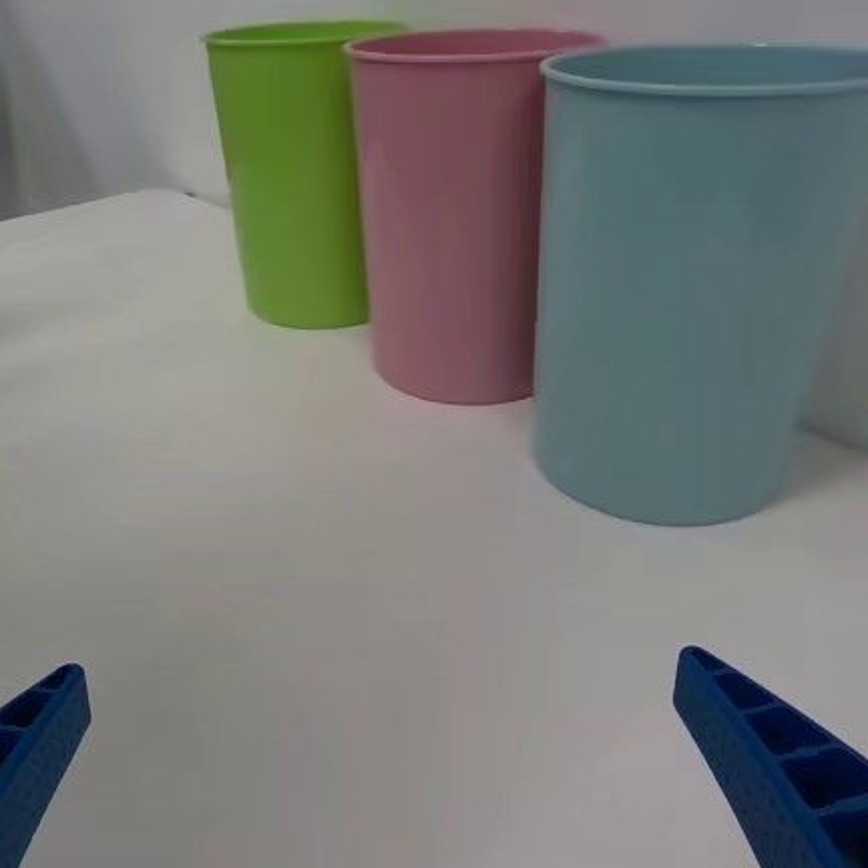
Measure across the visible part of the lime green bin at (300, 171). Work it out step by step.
True size ≈ 26.8 cm
Opposite edges: (304, 23), (304, 328)
Size in the image = 328 − 23 = 305 px
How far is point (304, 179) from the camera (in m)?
0.60
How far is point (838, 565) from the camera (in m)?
0.40
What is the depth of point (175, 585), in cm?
40.8
